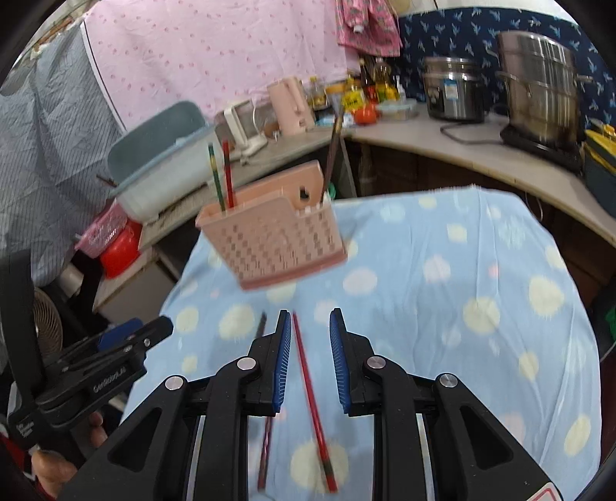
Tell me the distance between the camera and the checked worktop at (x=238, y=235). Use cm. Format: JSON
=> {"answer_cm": null}
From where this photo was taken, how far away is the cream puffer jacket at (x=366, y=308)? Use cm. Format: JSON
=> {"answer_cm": null}
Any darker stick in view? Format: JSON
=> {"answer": true}
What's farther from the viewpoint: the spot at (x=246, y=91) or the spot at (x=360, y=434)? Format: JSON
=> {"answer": "spot at (x=246, y=91)"}
